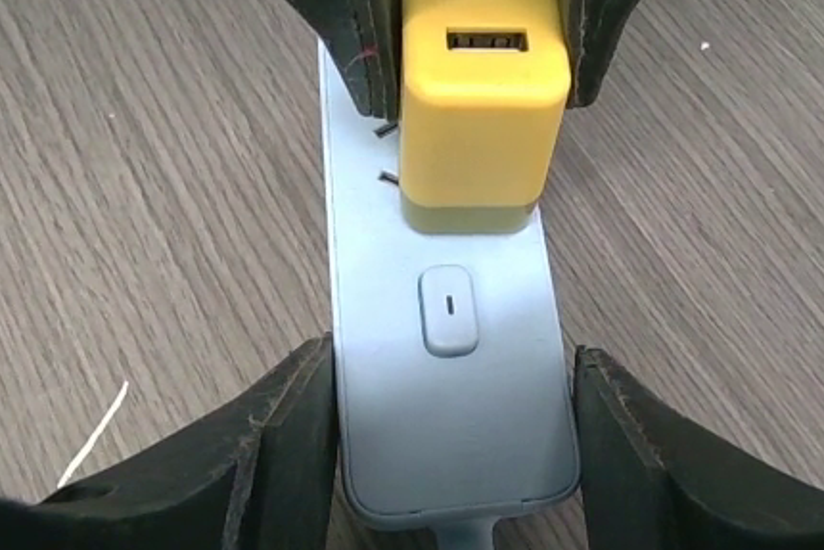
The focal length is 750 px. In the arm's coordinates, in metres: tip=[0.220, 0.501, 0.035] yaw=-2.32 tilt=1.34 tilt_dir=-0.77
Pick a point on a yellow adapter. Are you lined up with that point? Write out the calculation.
Yellow adapter: pixel (485, 58)
Going straight down, the gripper lands at: (460, 369)
Gap right in the image ≈ -0.003 m
Gap up in the image ≈ 0.028 m
Image right, in the arm's axes = (cos(yaw), sin(yaw)) = (cos(-2.32), sin(-2.32)) = (-0.681, -0.732)
Image up, in the arm's axes = (-sin(yaw), cos(yaw)) = (0.732, -0.681)
Move = gap right × image right + gap up × image up = -0.003 × (-0.681, -0.732) + 0.028 × (0.732, -0.681) = (0.023, -0.017) m
New position = tip + move = (0.220, 0.501) + (0.023, -0.017) = (0.243, 0.484) m
Distance to move = √(0.023² + (-0.017)²) = 0.029 m
Lined up (within 0.02 m)? 0.029 ≥ 0.02, so no
